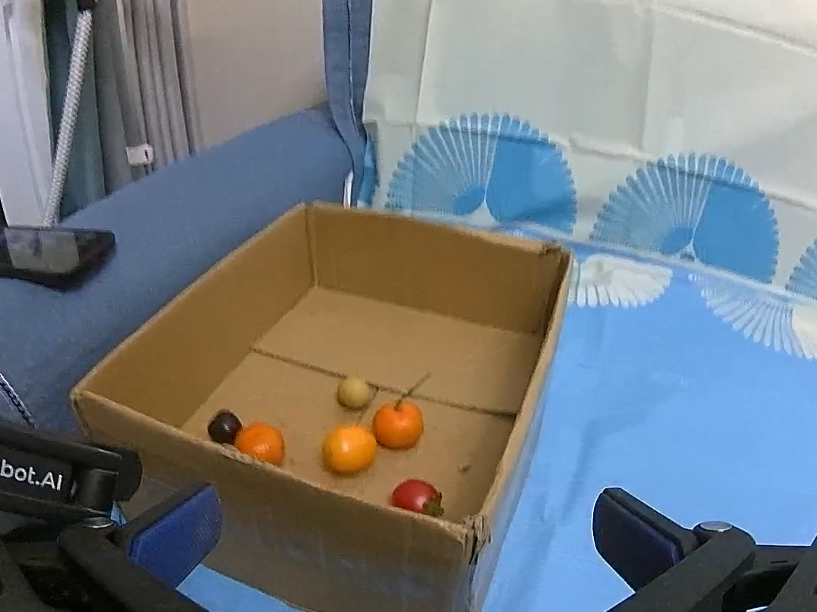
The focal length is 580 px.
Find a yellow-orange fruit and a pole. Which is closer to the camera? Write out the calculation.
Yellow-orange fruit: at (348, 448), depth ≈ 40.8 cm
Pole: at (72, 92), depth ≈ 70.9 cm
Compare the depths: 40.8 < 70.9
Closer: yellow-orange fruit
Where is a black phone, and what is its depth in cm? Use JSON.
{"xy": [37, 251], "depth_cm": 41.4}
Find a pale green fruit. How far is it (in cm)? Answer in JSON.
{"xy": [354, 390], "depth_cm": 48.0}
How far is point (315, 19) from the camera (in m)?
0.915
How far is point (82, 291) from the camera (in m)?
0.409
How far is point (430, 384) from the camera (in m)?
0.511
